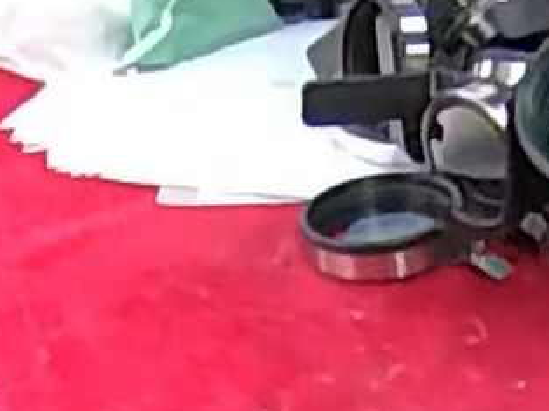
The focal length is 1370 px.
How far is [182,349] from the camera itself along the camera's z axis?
53.8cm

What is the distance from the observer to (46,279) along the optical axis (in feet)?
1.94

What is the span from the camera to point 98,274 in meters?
0.59

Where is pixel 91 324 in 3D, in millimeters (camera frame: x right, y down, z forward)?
(-74, 48, 559)

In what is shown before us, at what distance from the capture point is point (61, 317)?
1.845 feet

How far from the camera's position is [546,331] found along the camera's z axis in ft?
1.73

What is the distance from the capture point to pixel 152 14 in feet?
2.66

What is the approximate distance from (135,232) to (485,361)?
19.2 centimetres

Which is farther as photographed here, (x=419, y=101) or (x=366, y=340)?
(x=419, y=101)

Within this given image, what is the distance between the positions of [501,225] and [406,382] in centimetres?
9.4

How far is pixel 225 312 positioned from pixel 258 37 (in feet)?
1.00

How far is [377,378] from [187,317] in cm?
9.3

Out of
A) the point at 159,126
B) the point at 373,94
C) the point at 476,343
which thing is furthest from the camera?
the point at 159,126

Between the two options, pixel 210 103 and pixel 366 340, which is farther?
pixel 210 103

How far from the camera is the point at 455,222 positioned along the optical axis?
568mm

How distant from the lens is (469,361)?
1.680 ft

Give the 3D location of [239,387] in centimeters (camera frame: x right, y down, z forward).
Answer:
(-1.3, 6.7, 50.7)

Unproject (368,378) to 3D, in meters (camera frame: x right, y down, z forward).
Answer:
(0.035, 0.065, 0.507)

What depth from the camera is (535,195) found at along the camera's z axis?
55.8cm

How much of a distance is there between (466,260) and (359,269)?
4.5 centimetres

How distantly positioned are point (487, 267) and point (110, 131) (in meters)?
0.28

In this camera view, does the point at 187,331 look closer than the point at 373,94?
Yes

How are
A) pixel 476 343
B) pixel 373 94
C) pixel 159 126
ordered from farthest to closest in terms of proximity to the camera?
1. pixel 159 126
2. pixel 373 94
3. pixel 476 343
